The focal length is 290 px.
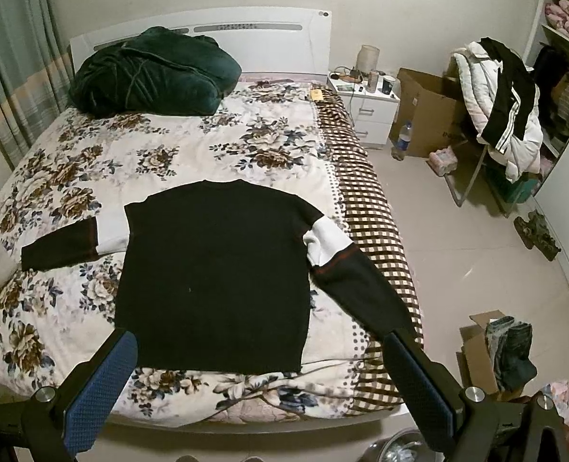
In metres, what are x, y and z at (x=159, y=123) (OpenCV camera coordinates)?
(-0.585, -0.519, 1.250)

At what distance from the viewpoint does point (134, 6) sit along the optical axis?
4.472 feet

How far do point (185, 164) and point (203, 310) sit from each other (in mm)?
606

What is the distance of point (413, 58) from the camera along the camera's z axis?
1895 millimetres

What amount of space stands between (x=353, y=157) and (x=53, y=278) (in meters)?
1.209

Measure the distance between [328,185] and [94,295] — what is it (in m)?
0.852

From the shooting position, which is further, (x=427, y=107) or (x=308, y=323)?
(x=427, y=107)

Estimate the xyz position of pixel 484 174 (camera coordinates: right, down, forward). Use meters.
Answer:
(1.807, -0.521, 2.169)

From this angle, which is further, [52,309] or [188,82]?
[188,82]

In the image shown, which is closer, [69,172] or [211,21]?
[69,172]

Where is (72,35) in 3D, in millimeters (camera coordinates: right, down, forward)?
(-1492, -1475, 1367)

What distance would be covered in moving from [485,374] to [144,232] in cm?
147.3

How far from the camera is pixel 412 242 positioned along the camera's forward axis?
1.649 metres

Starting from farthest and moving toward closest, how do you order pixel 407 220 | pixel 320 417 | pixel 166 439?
pixel 407 220 > pixel 166 439 > pixel 320 417

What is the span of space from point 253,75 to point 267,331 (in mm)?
1721

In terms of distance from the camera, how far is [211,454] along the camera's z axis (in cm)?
83.4

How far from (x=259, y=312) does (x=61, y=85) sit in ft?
6.912

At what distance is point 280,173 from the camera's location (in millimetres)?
1069

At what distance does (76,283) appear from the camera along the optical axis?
71.6cm

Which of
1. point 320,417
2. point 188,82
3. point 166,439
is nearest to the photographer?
point 320,417

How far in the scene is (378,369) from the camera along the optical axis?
66.9 cm

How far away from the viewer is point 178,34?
4.720ft

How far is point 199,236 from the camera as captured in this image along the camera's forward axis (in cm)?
84.3
